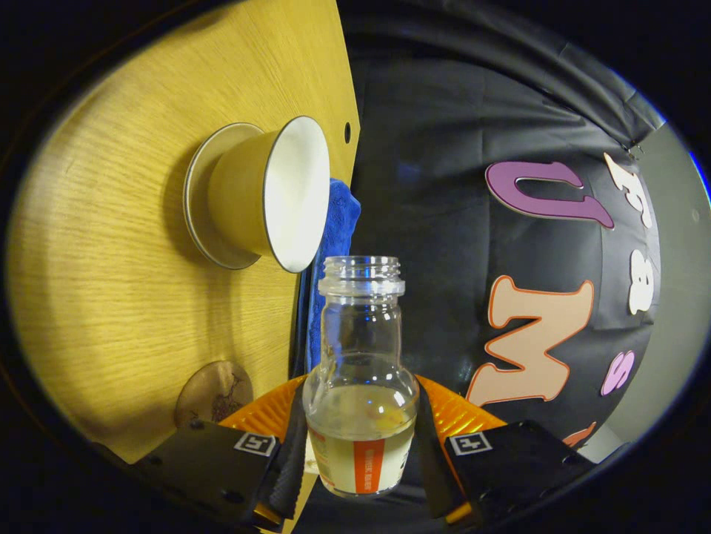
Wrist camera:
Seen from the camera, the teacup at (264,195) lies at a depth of 10.0cm.
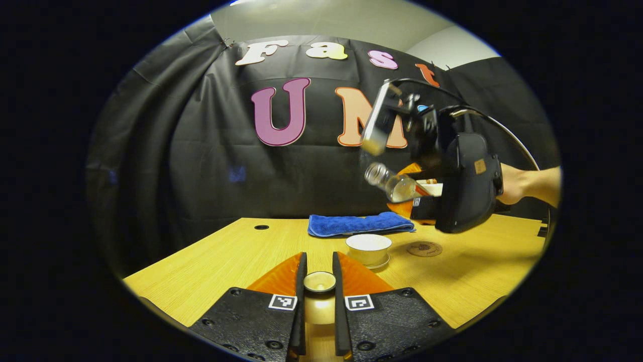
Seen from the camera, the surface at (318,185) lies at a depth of 65.5cm.
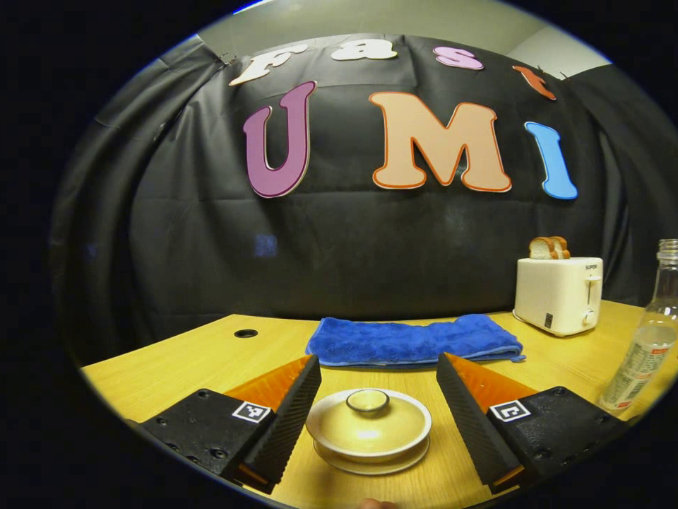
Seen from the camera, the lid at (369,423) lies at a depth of 11.3cm.
